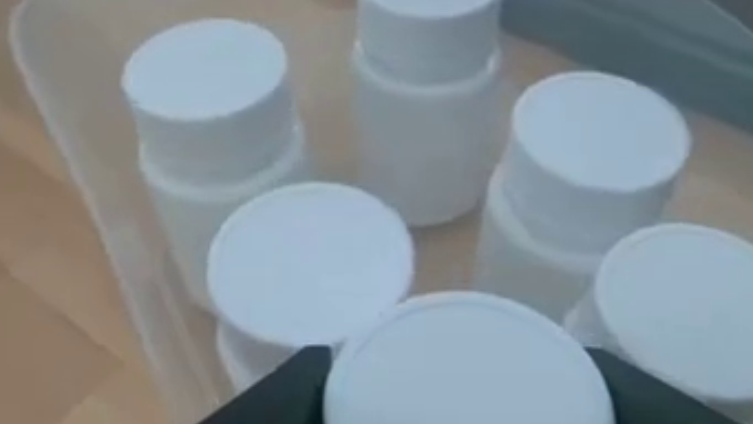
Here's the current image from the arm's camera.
<question>Not the length, the width: how wide is the round cap @ (204, 73)? Roughly is fine.</question>
<answer>roughly 3 cm</answer>
<question>If I'm looking through this camera, how far away is the bottle @ (425, 58)? Roughly is fine.</question>
<answer>roughly 17 cm</answer>
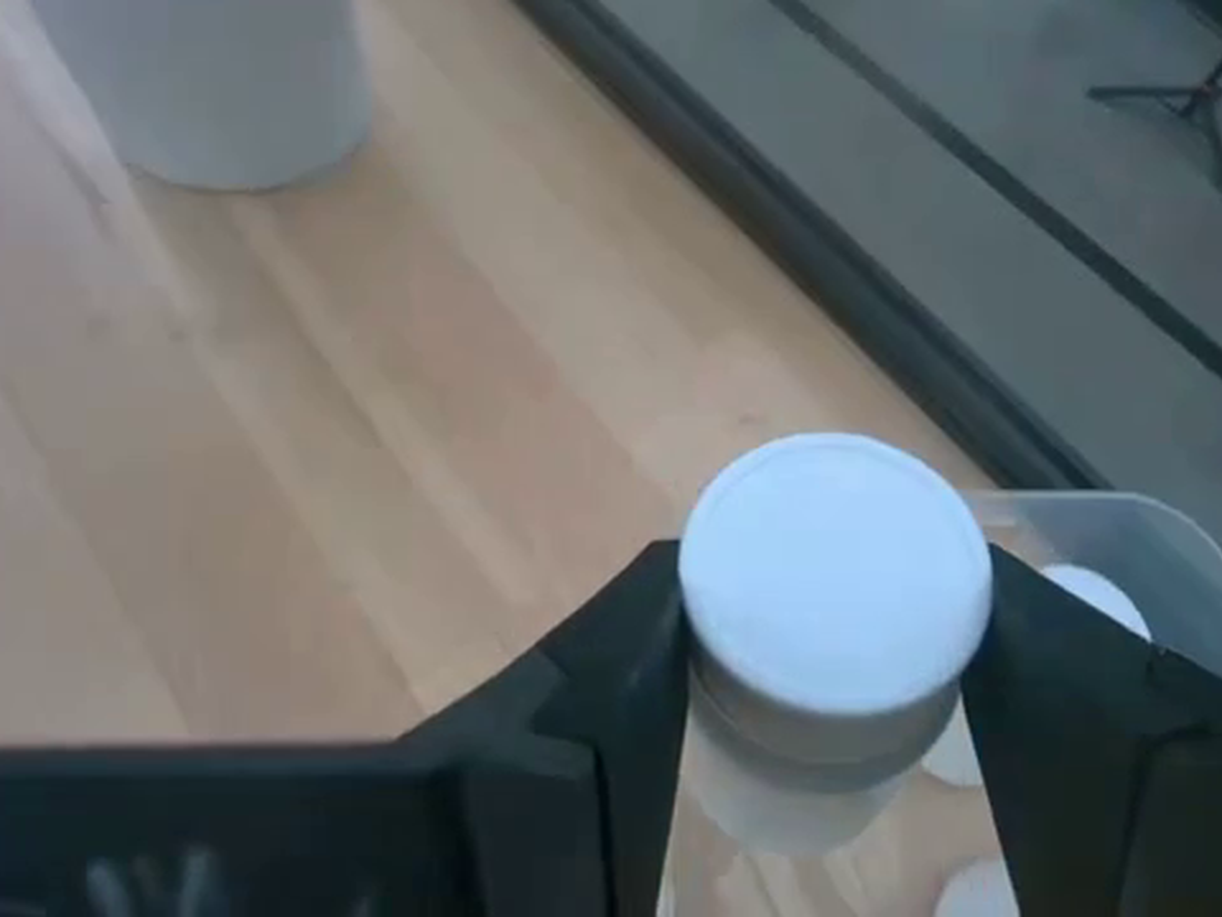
<question>If I'm looking through this camera, how far away is the round cap @ (836, 571)? Roughly is fine.</question>
<answer>roughly 9 cm</answer>
